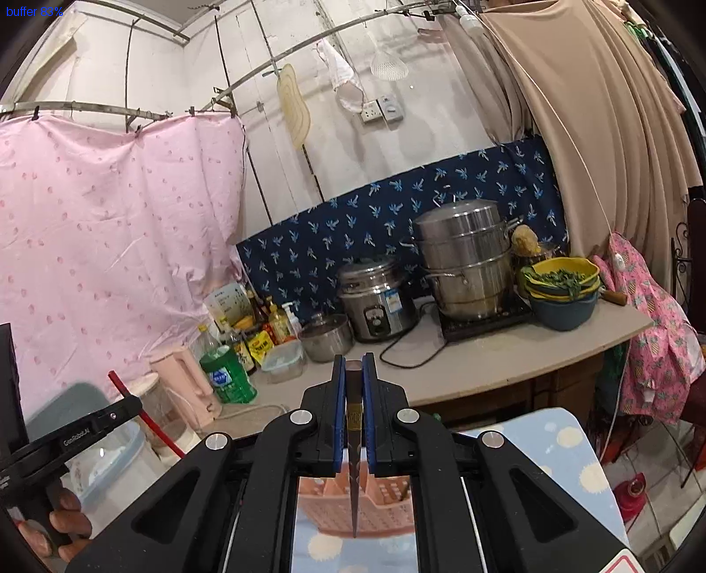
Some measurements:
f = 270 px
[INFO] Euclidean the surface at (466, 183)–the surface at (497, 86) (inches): 18.7
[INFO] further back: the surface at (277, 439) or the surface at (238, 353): surface at (238, 353)
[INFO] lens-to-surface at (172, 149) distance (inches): 32.8
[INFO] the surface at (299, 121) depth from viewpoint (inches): 33.6
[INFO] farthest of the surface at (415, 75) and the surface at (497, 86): surface at (415, 75)
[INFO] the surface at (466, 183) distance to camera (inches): 37.2
